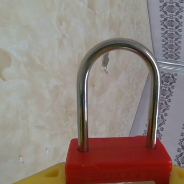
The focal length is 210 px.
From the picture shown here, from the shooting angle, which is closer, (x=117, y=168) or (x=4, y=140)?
(x=117, y=168)

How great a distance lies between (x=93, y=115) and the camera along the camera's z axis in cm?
43.6

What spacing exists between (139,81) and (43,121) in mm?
485

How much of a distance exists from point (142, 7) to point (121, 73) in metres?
0.21

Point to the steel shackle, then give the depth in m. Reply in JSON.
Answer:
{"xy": [119, 43], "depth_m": 0.083}

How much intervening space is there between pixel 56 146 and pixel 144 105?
551mm

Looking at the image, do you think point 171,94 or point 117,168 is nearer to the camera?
point 117,168

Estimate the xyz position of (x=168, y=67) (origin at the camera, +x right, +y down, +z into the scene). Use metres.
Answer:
(0.319, -0.100, 0.845)

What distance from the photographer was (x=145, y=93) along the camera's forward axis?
0.83m

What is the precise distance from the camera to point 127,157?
7.7 centimetres

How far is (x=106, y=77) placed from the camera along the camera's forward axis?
1.506 ft

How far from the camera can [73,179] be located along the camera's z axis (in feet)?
0.25

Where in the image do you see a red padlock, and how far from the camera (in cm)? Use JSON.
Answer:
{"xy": [119, 164], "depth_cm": 7.4}

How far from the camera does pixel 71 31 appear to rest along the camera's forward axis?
1.029 ft

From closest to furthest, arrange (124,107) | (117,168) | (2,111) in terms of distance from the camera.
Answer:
(117,168) → (2,111) → (124,107)

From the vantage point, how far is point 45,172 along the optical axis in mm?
83

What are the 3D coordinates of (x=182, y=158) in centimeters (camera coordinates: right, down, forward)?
(31.6, 23.0, 69.1)

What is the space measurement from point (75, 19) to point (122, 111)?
353mm

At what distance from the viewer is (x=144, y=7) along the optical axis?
1.978ft
